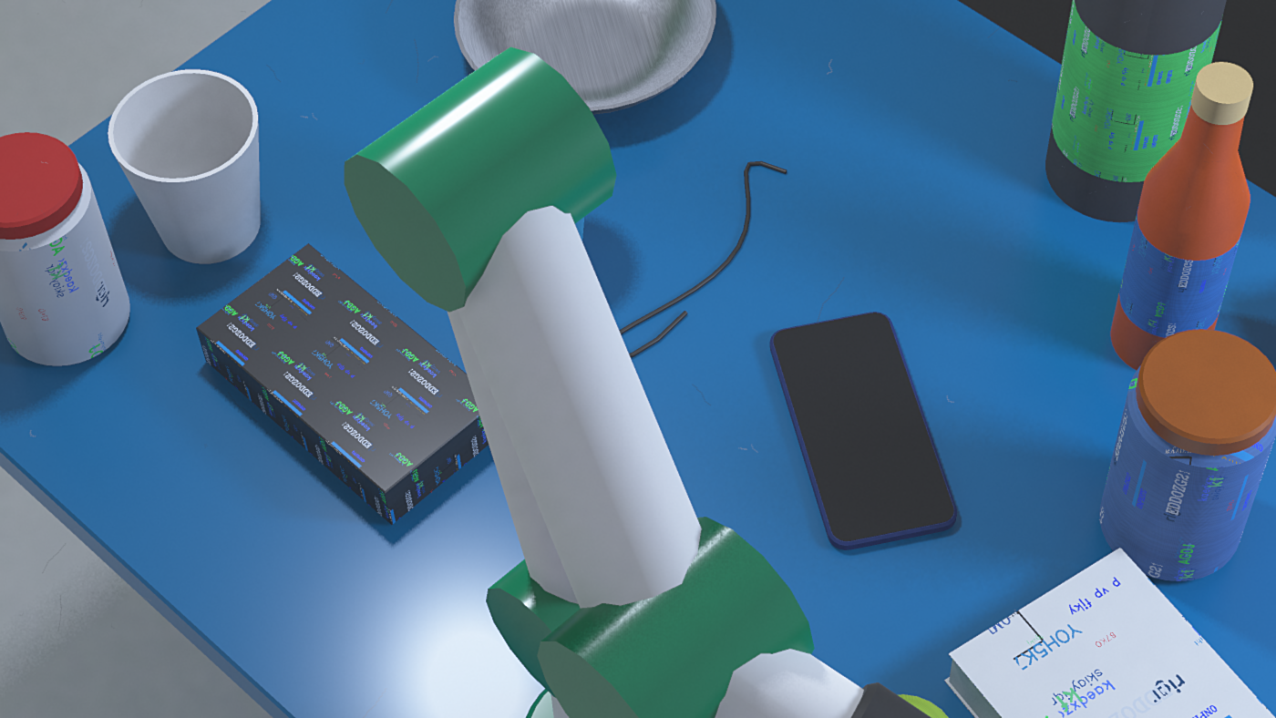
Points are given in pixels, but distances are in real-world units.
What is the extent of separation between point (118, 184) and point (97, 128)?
0.05 meters

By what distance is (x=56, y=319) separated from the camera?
142.7 cm

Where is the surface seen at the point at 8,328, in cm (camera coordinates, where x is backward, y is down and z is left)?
(-144.9, -1.9, 38.3)

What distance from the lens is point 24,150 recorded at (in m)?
1.39

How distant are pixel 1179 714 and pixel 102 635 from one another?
3.740 feet

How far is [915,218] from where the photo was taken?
4.991 feet

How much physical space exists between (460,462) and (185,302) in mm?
221

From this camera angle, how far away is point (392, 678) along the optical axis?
133.8 centimetres

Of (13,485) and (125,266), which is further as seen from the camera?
(13,485)

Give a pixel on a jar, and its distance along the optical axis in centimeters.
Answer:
(1189, 454), 125.9 centimeters

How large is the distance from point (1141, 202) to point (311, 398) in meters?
0.50

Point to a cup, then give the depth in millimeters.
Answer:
[190, 144], 1521 millimeters

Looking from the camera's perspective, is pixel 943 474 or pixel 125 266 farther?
pixel 125 266

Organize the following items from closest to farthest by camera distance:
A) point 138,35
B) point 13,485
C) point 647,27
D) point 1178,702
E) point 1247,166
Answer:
point 1178,702
point 647,27
point 1247,166
point 13,485
point 138,35

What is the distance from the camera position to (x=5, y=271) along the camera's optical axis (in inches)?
54.69

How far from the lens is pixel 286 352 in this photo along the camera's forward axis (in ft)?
4.68

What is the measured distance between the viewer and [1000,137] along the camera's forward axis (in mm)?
1559

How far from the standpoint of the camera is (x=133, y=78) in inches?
98.79

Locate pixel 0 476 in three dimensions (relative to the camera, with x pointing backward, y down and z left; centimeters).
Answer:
(-222.0, 11.0, 59.5)
